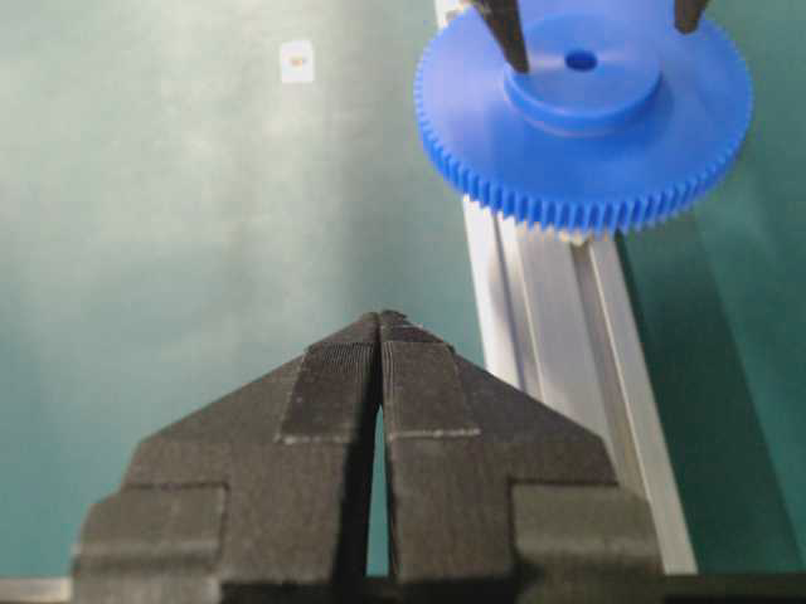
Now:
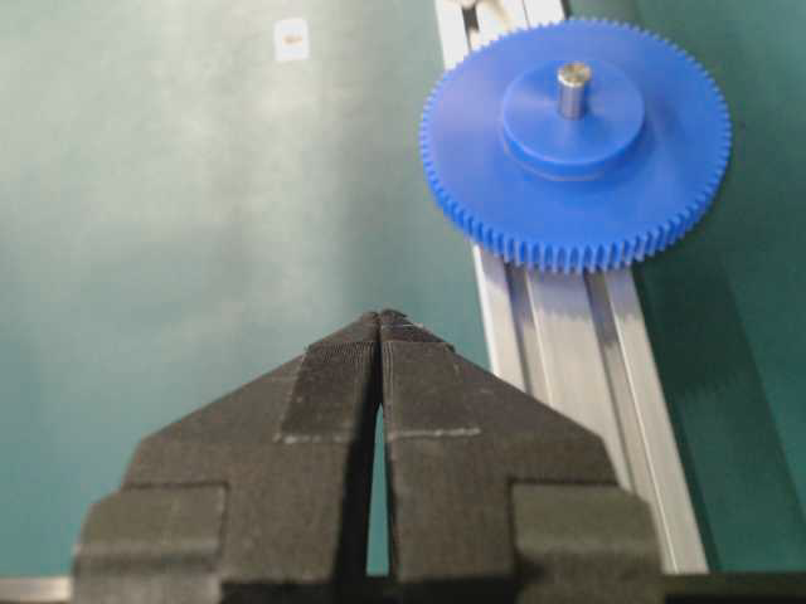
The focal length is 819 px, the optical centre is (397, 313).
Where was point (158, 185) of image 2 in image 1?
[163, 203]
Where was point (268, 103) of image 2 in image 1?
[274, 124]
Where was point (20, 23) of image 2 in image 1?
[28, 38]
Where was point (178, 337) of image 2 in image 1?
[182, 354]
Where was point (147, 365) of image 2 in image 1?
[151, 381]
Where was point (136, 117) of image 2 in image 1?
[143, 135]
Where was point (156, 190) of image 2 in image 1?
[162, 208]
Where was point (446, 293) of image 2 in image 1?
[447, 316]
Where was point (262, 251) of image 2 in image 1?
[266, 270]
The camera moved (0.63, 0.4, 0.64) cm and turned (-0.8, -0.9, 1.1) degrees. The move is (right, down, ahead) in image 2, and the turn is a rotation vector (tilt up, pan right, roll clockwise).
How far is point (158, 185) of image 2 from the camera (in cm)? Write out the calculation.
Match in image 1: (163, 203)
Lens distortion: small
Corrected for the turn = (163, 203) rotated by (0.8, 0.9, -1.1) degrees = (174, 196)
Shift in x = 174 - 158 = 16 px
Pixels from centre = 174 - 397 = -223 px
Depth = (focal length * move right - pixels from centre * move ahead) / shift = (819 * 0.63 - (-223) * 0.64) / 16 = (515.97 - (-142.72)) / 16 = 658.69 / 16 = 41.2 cm
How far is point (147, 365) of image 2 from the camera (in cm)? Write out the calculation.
Match in image 1: (151, 381)
Lens distortion: small
Corrected for the turn = (151, 381) rotated by (0.8, 0.9, -1.1) degrees = (166, 374)
Shift in x = 166 - 147 = 19 px
Pixels from centre = 166 - 397 = -231 px
Depth = (focal length * move right - pixels from centre * move ahead) / shift = (819 * 0.63 - (-231) * 0.64) / 19 = (515.97 - (-147.84)) / 19 = 663.81 / 19 = 34.9 cm
